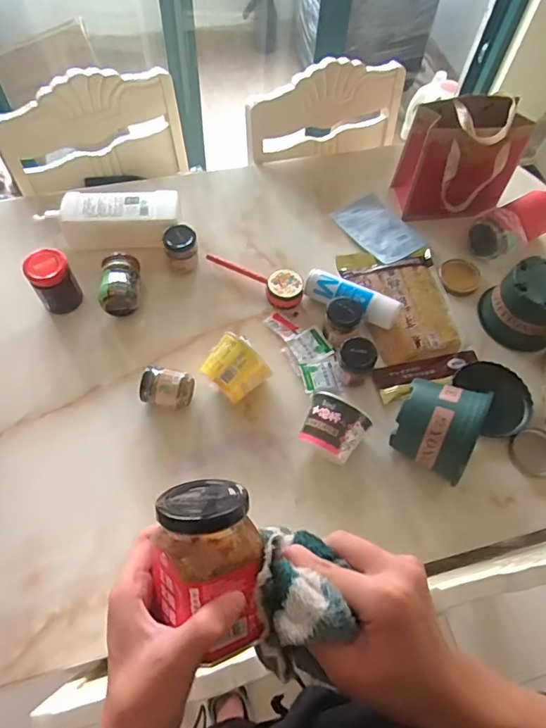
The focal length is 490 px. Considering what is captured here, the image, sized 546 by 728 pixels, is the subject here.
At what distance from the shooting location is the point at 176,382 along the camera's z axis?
2.395 ft

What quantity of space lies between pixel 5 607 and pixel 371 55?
2545mm

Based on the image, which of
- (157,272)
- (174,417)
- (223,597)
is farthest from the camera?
(157,272)

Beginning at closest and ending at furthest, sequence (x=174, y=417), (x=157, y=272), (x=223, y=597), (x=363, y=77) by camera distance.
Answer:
(x=223, y=597), (x=174, y=417), (x=157, y=272), (x=363, y=77)

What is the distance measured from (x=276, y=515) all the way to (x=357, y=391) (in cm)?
24.2

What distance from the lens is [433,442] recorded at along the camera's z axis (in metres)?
0.66

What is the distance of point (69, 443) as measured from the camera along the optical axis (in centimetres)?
72.9

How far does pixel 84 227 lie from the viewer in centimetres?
85.5

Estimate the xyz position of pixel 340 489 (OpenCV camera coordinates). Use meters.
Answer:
(0.097, 0.182, 0.708)

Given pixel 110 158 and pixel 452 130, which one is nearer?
pixel 452 130

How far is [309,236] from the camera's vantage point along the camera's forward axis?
37.43 inches

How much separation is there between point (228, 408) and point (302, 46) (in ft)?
7.22

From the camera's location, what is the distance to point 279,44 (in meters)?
2.33

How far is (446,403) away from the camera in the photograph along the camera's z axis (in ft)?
2.20

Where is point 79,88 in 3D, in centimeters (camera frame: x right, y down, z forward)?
(-36.7, -52.3, 92.6)

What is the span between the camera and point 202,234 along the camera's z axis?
93.7 cm

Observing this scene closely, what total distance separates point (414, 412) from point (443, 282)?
1.058ft

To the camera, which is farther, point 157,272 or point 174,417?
point 157,272

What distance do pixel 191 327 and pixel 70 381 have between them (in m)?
0.21

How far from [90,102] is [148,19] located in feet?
3.65

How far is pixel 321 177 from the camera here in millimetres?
1030

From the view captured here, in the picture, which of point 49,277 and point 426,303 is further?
point 426,303

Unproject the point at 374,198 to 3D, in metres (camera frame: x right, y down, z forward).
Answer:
(0.211, -0.342, 1.010)
